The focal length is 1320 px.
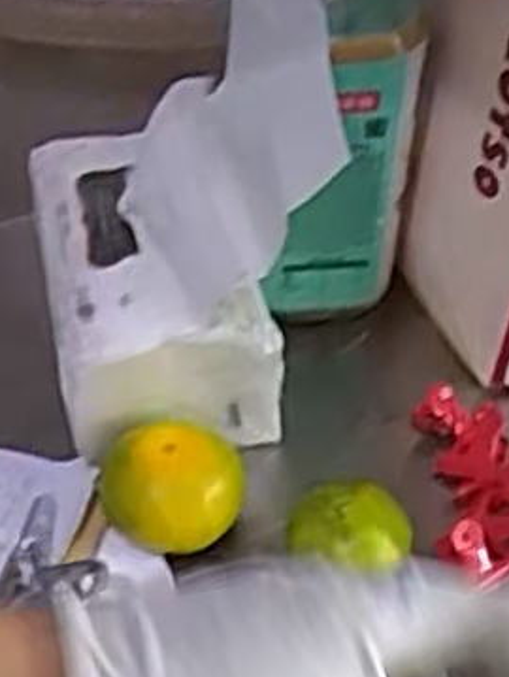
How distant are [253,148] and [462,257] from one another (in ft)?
0.507

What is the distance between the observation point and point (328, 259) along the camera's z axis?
66.6 centimetres

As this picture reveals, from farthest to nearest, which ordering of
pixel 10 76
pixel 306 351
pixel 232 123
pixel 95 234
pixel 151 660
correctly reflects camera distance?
pixel 10 76 > pixel 306 351 > pixel 95 234 > pixel 232 123 > pixel 151 660

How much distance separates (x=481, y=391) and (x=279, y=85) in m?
0.212

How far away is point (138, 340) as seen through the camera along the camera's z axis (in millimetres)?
580

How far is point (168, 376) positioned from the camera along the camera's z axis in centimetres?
59.4

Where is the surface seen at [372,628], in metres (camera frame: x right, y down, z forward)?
(0.031, 0.075, 0.336)

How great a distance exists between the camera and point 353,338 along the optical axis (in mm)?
708

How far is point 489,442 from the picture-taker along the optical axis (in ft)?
2.080

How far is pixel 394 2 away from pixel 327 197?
3.64 inches

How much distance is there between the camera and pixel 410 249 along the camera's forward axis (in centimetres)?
67.2

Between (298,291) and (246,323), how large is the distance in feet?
0.318

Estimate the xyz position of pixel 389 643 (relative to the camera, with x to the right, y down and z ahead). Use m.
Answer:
(0.035, 0.080, 0.340)

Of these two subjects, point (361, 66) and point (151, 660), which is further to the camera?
point (361, 66)

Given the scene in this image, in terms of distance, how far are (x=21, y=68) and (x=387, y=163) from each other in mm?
459

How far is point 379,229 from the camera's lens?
0.659 m

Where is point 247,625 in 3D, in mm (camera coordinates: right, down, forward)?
(-2, 72, 327)

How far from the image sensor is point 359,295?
687 millimetres

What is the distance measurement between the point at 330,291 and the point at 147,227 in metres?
0.121

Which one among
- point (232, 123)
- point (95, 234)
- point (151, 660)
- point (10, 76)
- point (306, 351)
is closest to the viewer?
point (151, 660)

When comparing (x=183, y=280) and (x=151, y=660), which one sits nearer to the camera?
(x=151, y=660)

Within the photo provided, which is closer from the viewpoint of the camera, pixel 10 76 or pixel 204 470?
pixel 204 470

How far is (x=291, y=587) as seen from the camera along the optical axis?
338 mm
